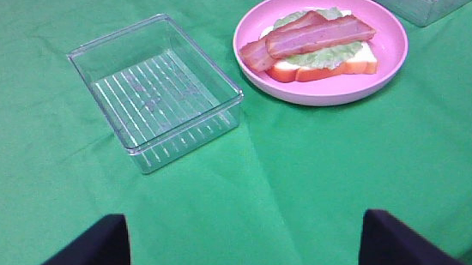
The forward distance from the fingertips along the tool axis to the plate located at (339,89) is 381 millimeters.
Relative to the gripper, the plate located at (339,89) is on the right.
